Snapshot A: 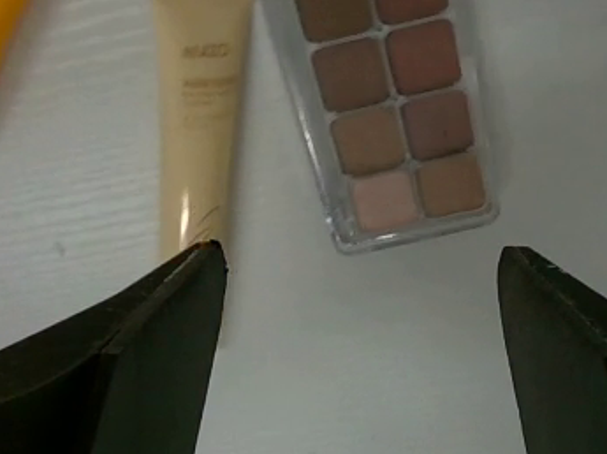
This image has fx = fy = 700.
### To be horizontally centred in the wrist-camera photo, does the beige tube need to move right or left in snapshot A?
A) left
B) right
B

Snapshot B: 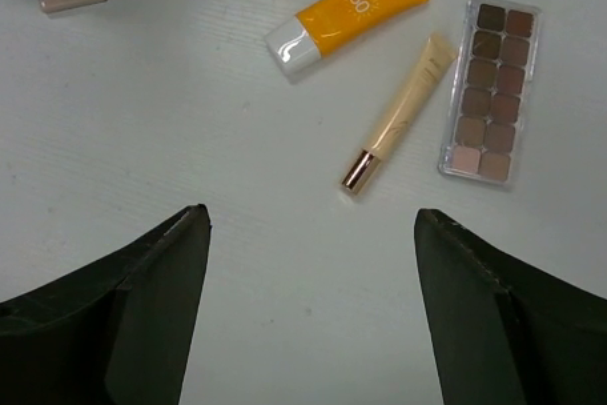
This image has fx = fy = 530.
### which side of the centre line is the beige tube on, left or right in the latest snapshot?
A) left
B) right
B

